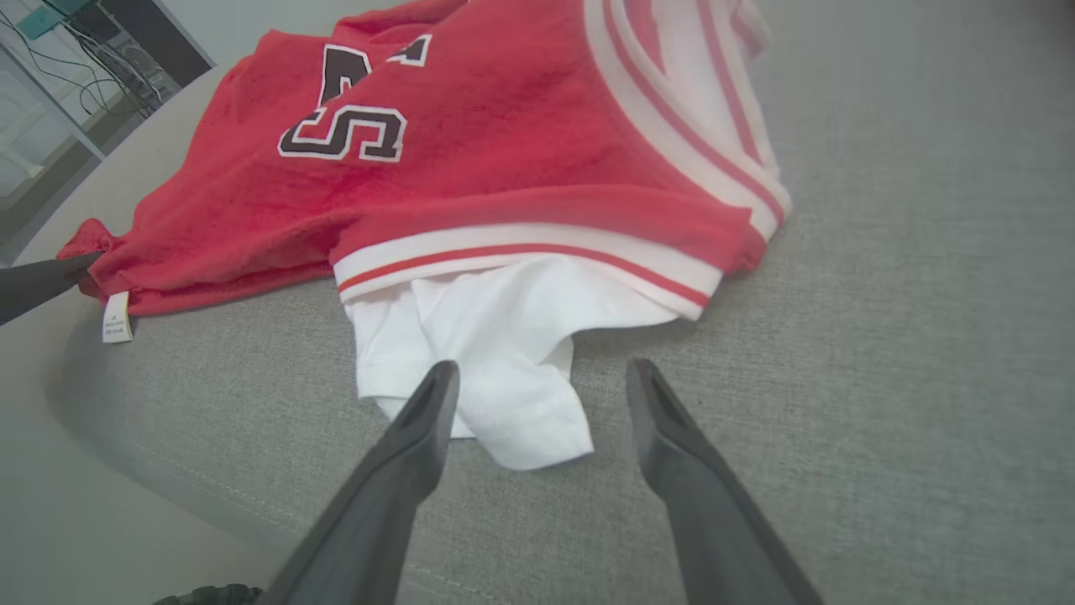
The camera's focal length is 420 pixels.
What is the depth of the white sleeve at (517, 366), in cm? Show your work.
Physical size ≈ 6.4 cm
Opposite edges: (502, 267), (533, 469)
Size in the image = √((533 − 502)² + (469 − 267)²) = 204 px
Depth = focal length × physical size ÷ size in the image = 420 × 6.4 ÷ 204 = 13.2 cm
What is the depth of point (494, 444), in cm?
12.7
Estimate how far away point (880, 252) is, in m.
0.126
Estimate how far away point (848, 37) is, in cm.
17.4
